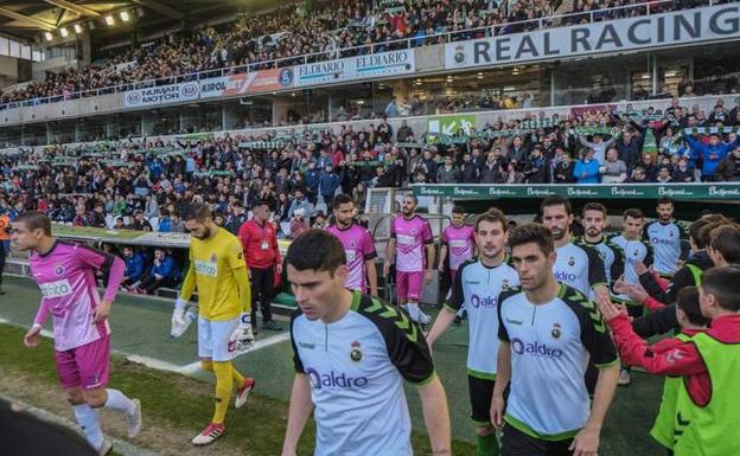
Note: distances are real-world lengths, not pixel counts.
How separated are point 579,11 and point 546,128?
27.5 feet

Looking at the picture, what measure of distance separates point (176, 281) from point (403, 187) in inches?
250

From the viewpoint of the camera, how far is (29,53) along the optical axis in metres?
60.0

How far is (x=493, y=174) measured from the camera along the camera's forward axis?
14625 mm

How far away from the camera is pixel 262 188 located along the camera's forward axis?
1992 centimetres

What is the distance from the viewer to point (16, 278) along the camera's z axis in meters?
17.8

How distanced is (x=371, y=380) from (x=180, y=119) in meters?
38.8

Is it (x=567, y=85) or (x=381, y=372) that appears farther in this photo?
(x=567, y=85)

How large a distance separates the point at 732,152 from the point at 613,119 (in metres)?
3.53

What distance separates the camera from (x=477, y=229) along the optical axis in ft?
16.1

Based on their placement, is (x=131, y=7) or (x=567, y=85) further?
(x=131, y=7)

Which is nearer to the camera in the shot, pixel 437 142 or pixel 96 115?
pixel 437 142

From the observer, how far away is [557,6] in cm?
2447

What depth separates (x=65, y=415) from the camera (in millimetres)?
6680

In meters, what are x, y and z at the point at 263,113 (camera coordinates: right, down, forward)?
(-6.08, -6.59, 35.28)

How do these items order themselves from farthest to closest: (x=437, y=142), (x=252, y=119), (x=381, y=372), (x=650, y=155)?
1. (x=252, y=119)
2. (x=437, y=142)
3. (x=650, y=155)
4. (x=381, y=372)

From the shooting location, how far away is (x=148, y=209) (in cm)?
2355

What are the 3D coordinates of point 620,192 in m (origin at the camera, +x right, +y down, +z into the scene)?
(4.76, -0.68, 11.69)

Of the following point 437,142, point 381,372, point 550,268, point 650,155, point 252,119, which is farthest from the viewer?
point 252,119

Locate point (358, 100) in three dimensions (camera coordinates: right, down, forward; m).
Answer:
(-0.55, -6.28, 30.20)

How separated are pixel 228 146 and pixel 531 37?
13182mm

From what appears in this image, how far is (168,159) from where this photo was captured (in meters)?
28.4

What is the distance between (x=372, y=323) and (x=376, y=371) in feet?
0.74
